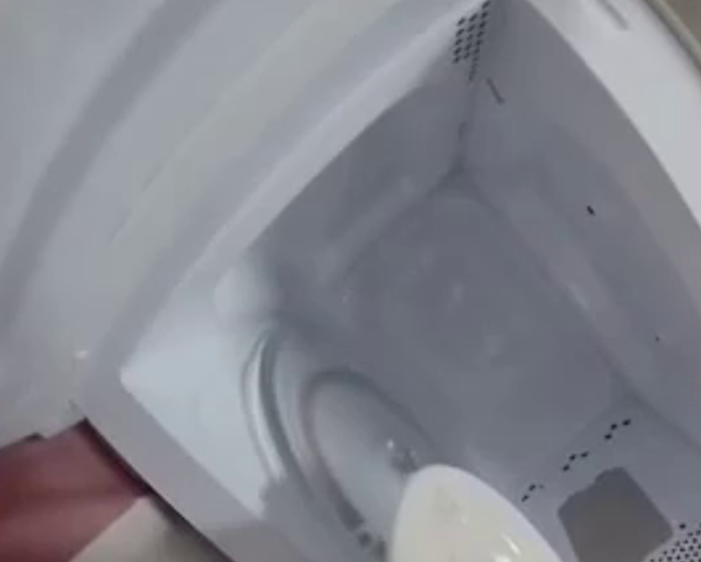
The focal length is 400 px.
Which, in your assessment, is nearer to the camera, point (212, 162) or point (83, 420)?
point (212, 162)

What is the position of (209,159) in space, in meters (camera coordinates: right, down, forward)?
(-0.035, -0.031, 0.103)

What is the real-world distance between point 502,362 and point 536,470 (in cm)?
12.3

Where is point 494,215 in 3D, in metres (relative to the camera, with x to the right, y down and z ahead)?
(0.123, -0.061, 0.343)

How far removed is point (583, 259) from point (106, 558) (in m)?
0.326

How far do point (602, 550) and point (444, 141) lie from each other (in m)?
0.294

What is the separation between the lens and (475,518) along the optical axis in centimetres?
12.7

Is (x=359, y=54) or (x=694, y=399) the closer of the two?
(x=359, y=54)

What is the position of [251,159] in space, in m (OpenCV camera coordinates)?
(-0.027, -0.034, 0.113)

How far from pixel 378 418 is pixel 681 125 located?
241mm

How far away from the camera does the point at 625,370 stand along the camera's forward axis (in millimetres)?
299

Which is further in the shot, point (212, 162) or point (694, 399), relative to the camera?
point (694, 399)

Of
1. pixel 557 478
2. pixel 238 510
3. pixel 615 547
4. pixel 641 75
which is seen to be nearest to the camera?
pixel 641 75

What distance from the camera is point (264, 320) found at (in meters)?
0.247

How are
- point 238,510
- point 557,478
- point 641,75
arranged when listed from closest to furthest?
point 641,75 < point 238,510 < point 557,478

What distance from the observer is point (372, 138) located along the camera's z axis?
215mm

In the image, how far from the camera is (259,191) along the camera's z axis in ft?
0.408

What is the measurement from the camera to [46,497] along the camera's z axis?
0.361ft

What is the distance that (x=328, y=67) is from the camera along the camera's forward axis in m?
0.103

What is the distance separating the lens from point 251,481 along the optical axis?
0.463 ft

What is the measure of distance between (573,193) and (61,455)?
0.905 ft

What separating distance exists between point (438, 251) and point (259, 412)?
0.238 metres

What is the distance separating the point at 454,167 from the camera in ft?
1.054
